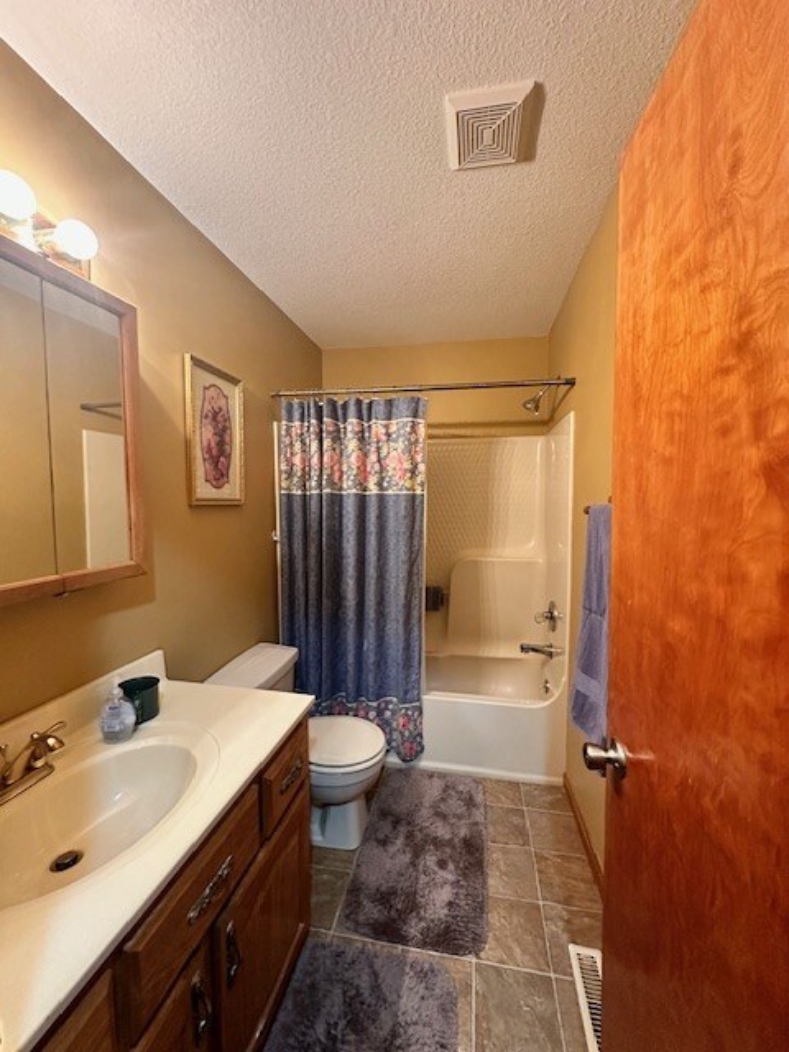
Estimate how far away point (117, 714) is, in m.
1.017
